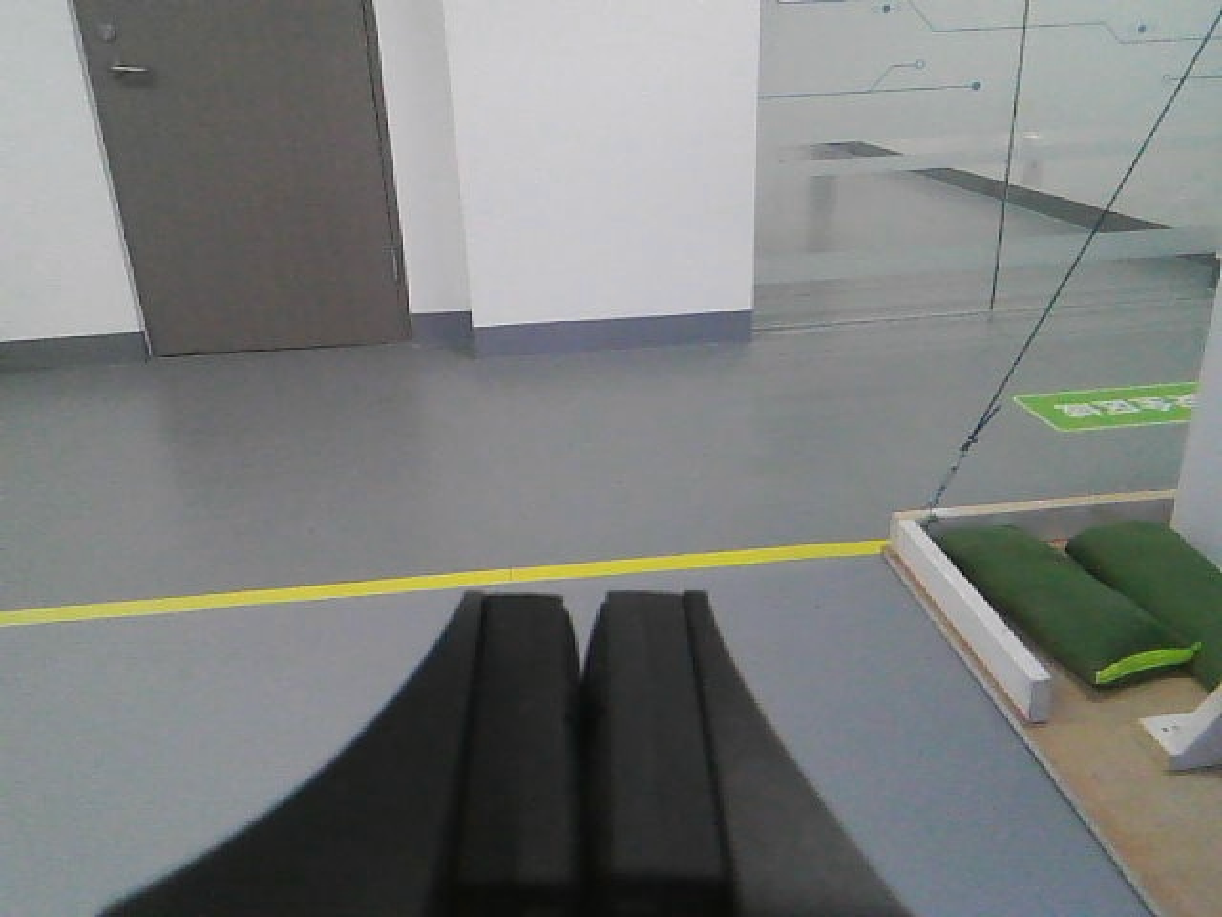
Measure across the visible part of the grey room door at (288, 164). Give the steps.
Physical size ≈ 90.9 cm
Endpoints: (114, 185), (390, 152)
Apparent size = sqrt((390 - 114)^2 + (185 - 152)^2) = 278 px
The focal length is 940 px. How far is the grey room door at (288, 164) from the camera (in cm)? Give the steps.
Depth = focal length * physical size / apparent size = 940 * 90.9 / 278 = 307.4 cm
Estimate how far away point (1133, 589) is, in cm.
160.3
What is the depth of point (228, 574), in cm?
193.4
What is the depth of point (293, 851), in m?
0.078
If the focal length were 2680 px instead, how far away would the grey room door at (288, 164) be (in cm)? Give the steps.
Depth = focal length * physical size / apparent size = 2680 * 90.9 / 278 = 876.3 cm
